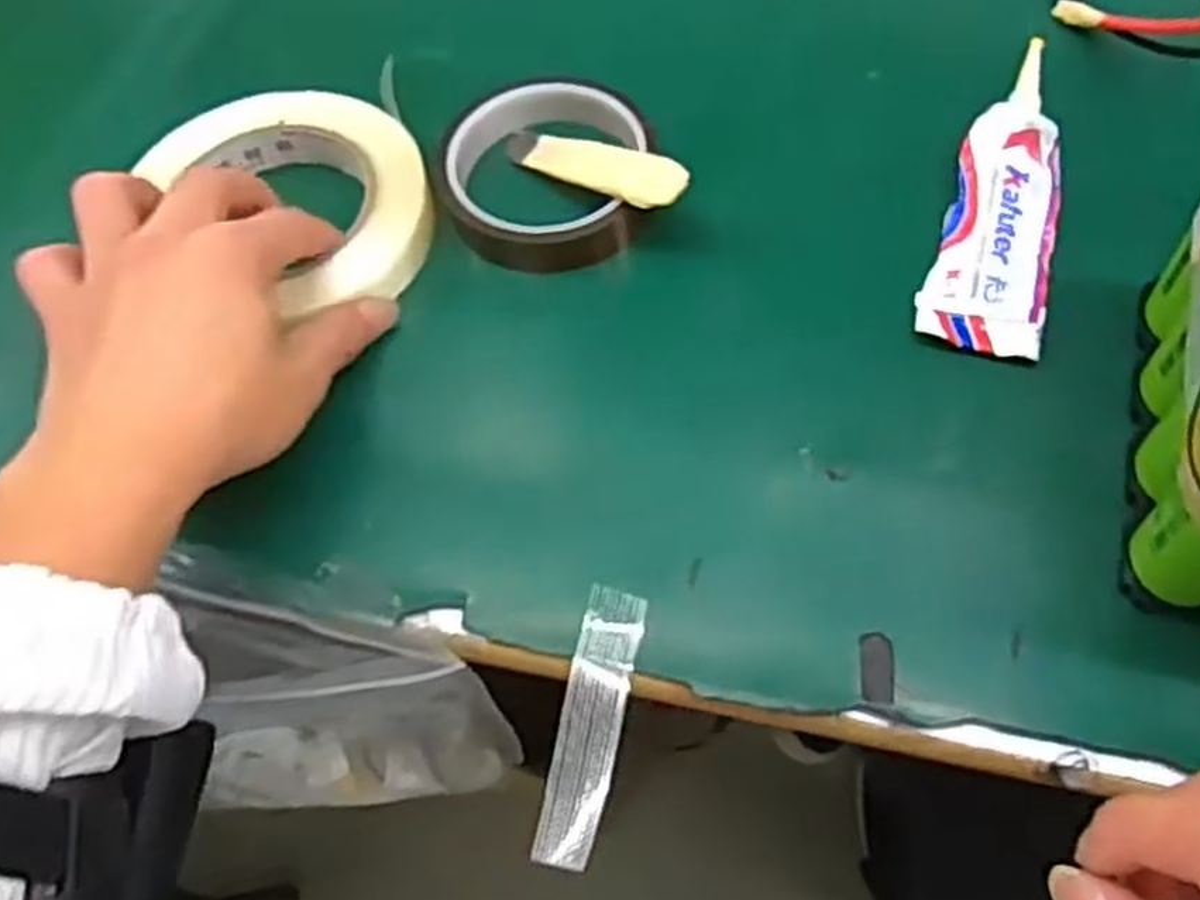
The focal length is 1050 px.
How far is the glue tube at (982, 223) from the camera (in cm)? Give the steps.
Endpoints: (1035, 37), (986, 358)
Physical span ≈ 13.8 cm
Span in the image = √((1035 − 986)² + (358 − 37)²) = 325 px
Distance = focal length × physical span ÷ span in the image = 1050 × 13.8 ÷ 325 = 44.6 cm
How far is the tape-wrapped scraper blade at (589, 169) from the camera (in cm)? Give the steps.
Endpoints: (524, 143), (684, 195)
Physical span ≈ 7.2 cm
Span in the image = √((684 − 524)² + (195 − 143)²) = 168 px
Distance = focal length × physical span ÷ span in the image = 1050 × 7.2 ÷ 168 = 45.0 cm
